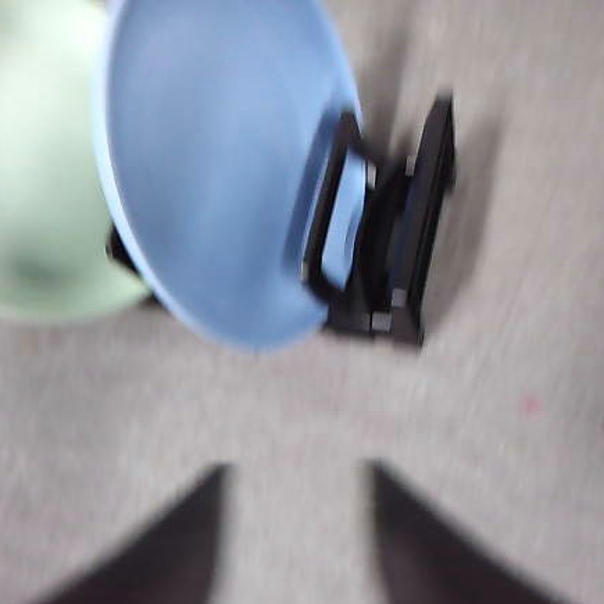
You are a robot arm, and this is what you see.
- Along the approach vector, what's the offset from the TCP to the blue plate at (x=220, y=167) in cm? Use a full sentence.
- The forward distance from the fingertips along the tool axis to the blue plate at (x=220, y=167) is 21.1 centimeters.
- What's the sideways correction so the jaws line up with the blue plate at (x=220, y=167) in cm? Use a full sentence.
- Taken left-right from the claw, the blue plate at (x=220, y=167) is located 3.7 centimeters left.
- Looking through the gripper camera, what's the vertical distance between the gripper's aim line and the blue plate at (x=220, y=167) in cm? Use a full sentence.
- The up/down offset of the blue plate at (x=220, y=167) from the tool axis, in the gripper's frame, is 3.6 centimeters up.
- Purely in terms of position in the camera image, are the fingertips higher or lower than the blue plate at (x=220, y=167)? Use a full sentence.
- The fingertips are lower in the camera image.
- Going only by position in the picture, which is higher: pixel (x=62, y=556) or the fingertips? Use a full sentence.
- The fingertips are higher in the picture.
